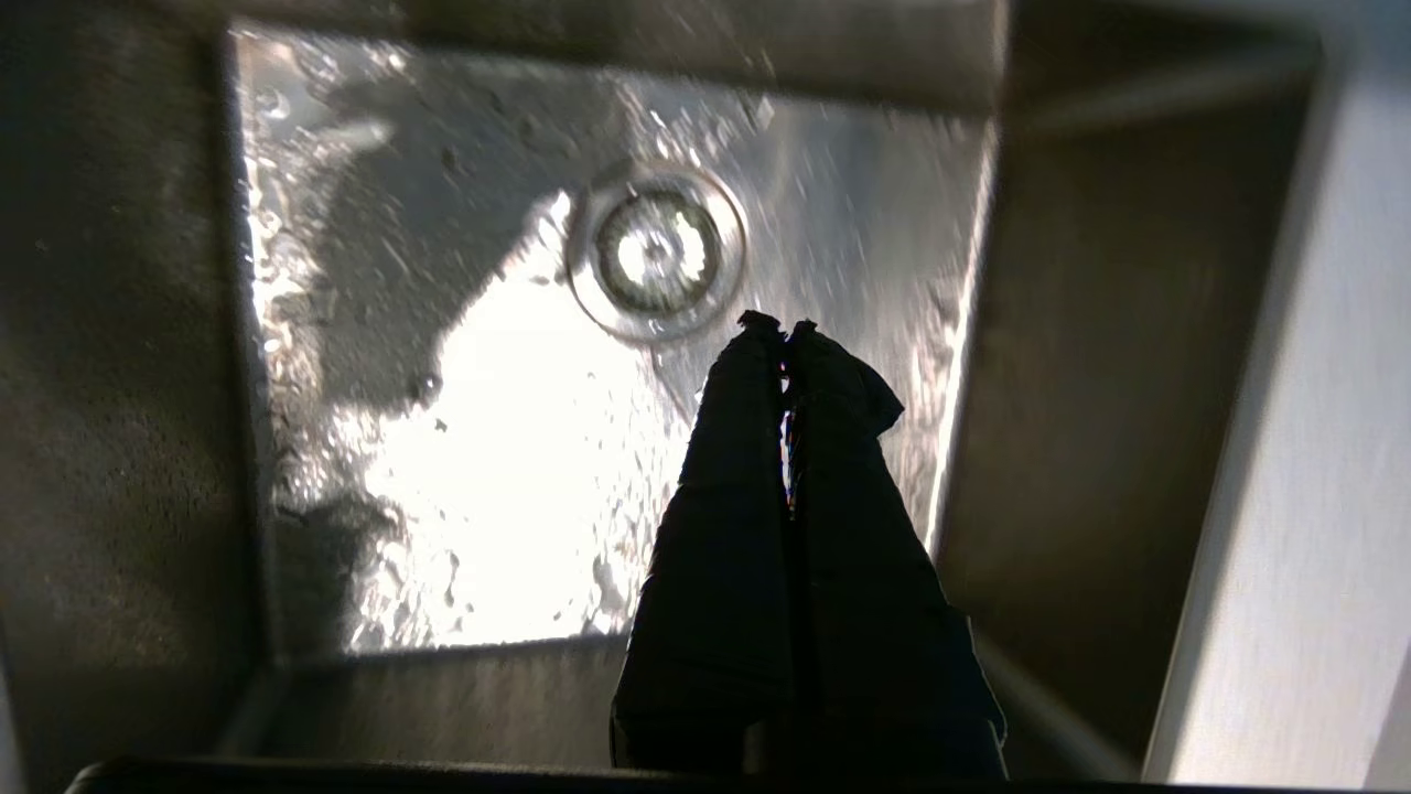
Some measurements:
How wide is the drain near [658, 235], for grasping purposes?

11.4 cm.

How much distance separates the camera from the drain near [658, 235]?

46.9 cm.

